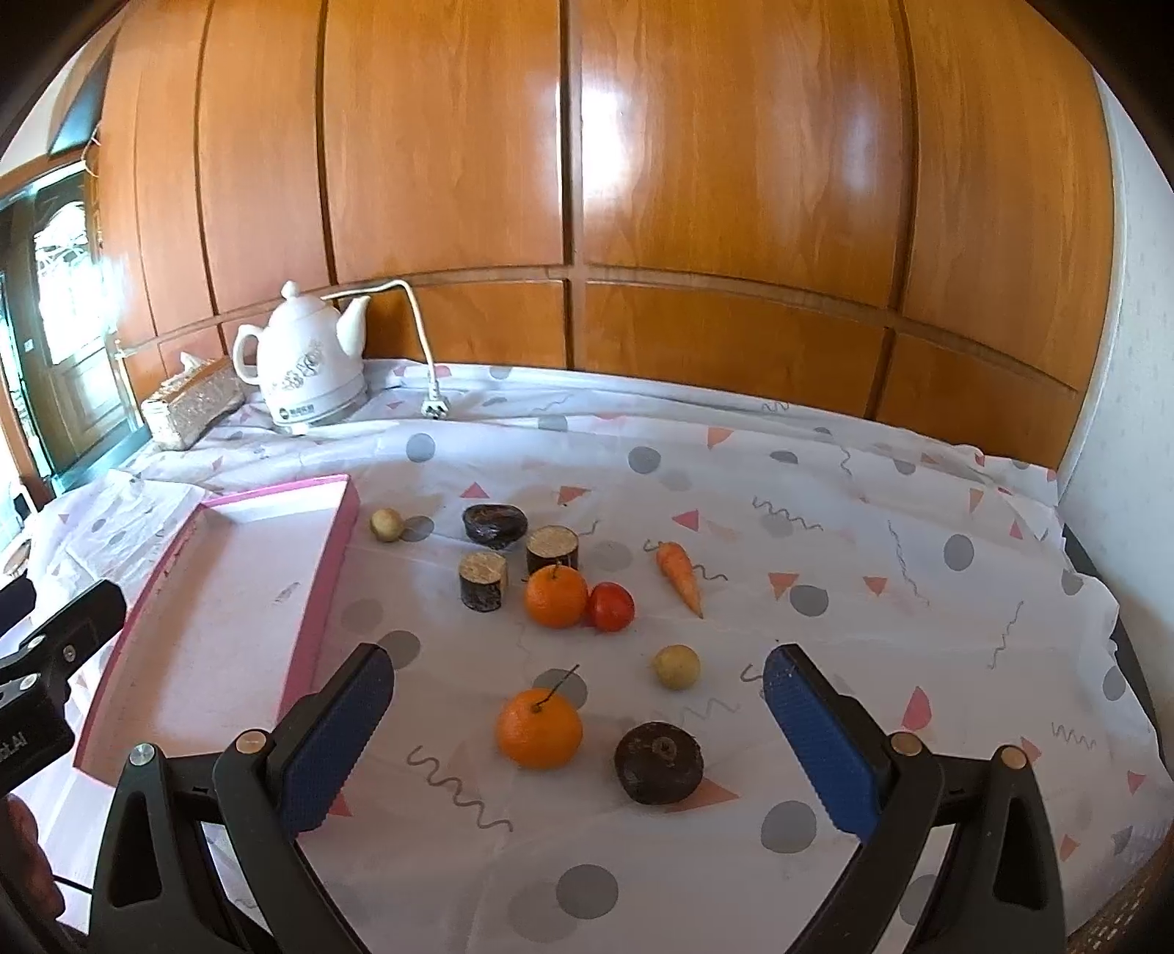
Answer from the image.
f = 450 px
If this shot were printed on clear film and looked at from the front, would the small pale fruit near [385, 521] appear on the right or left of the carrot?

Left.

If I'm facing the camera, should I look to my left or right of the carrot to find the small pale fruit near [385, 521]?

Right.

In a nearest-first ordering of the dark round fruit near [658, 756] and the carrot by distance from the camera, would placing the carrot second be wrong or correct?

Correct.

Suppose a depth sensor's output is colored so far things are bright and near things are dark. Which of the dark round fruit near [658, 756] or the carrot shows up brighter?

The carrot.

